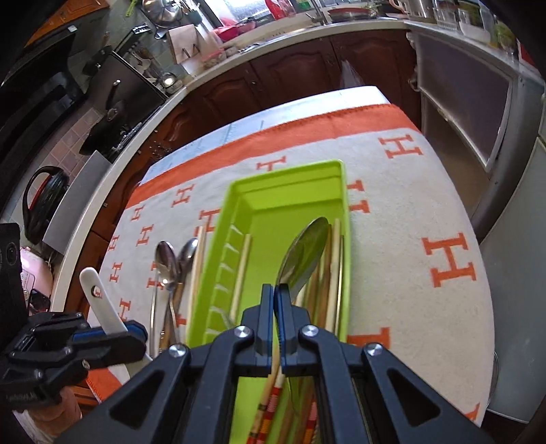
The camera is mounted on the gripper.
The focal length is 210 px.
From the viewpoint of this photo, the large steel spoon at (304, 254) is 13 centimeters away.
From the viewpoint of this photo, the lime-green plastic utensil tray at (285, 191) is 21 centimeters away.
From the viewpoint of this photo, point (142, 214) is 40 centimeters away.
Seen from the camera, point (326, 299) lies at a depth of 16 centimeters.
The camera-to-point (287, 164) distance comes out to 27 centimeters.
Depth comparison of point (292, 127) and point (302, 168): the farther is point (292, 127).
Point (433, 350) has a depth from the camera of 10 centimeters.
